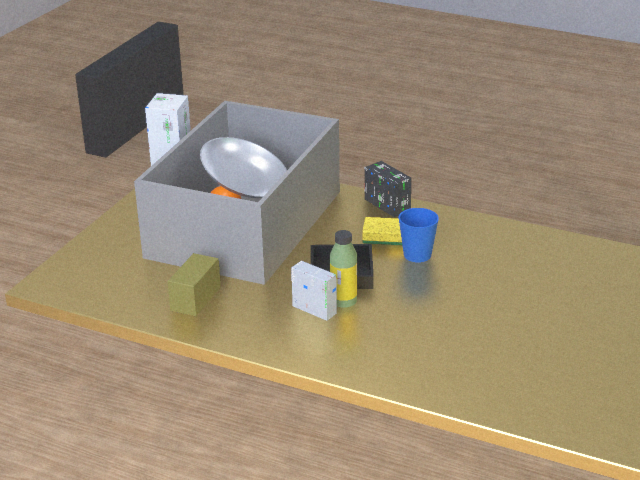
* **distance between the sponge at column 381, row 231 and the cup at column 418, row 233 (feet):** 0.4
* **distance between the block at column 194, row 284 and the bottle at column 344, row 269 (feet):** 0.9
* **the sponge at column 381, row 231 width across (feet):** 0.2
